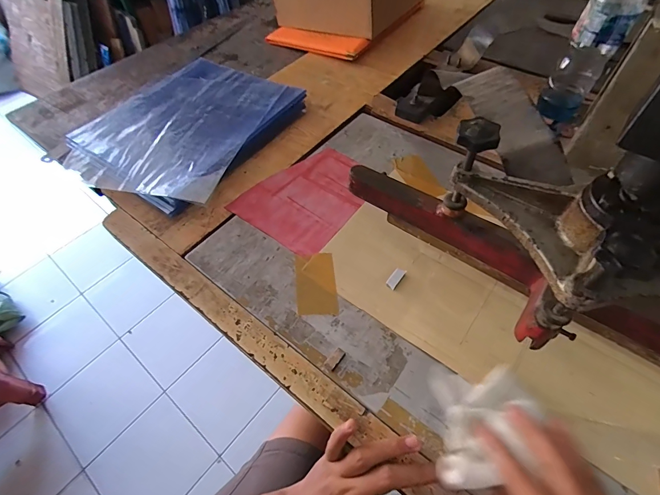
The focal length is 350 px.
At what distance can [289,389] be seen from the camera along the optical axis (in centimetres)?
36.0

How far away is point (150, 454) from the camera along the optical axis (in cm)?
117.6

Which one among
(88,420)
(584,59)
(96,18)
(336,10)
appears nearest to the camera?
(584,59)

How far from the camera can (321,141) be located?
23.16 inches

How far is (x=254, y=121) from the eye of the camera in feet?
1.93

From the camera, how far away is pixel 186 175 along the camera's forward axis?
51.4 cm

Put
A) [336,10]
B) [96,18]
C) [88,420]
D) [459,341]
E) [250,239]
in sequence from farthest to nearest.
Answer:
[96,18] → [88,420] → [336,10] → [250,239] → [459,341]

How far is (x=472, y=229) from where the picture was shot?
358 millimetres

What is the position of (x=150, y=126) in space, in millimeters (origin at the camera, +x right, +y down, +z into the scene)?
(-310, -209, 604)

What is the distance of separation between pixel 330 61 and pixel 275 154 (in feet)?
1.01

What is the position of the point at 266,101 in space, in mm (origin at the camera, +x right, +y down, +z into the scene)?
(-115, -265, 635)

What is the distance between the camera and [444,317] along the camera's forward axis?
39.3 cm

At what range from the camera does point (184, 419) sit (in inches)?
48.34

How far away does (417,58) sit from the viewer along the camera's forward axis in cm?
75.4

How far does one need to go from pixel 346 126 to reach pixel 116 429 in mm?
1249

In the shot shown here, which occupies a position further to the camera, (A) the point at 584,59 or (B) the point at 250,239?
(A) the point at 584,59

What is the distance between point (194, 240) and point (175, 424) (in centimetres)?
103.5

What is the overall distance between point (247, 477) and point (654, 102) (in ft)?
2.07

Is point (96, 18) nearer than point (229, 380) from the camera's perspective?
No

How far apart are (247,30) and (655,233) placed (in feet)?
3.10

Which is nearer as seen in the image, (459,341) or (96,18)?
(459,341)

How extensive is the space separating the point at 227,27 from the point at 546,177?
0.91 m

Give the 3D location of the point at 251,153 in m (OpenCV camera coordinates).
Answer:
(-0.127, -0.153, 0.568)
